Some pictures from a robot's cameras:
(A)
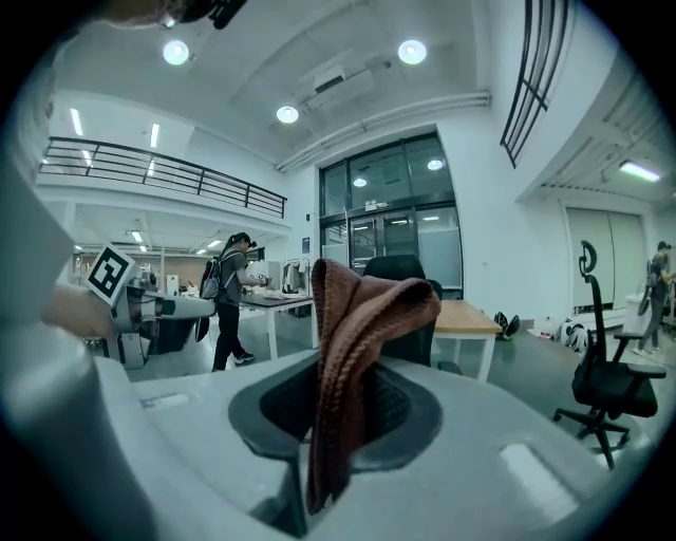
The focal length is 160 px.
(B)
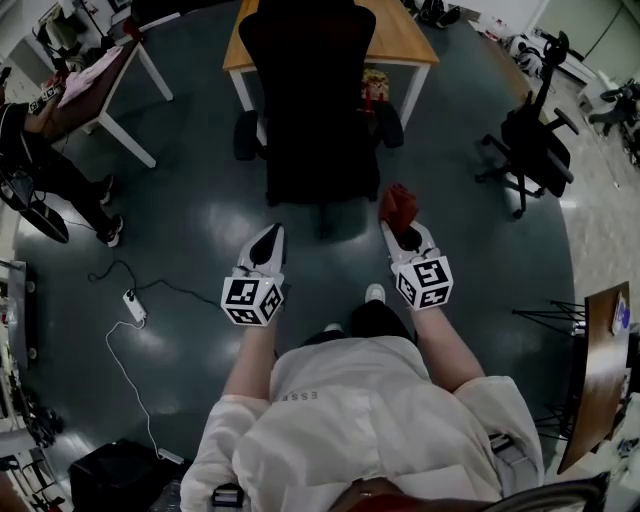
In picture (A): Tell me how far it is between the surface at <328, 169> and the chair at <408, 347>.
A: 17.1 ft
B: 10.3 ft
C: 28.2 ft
A
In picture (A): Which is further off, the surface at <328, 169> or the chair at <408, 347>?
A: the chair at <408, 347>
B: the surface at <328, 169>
B
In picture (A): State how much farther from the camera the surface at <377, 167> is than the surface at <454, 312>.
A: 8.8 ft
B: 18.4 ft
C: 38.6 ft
A
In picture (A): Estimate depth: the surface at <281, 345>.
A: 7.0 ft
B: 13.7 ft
A
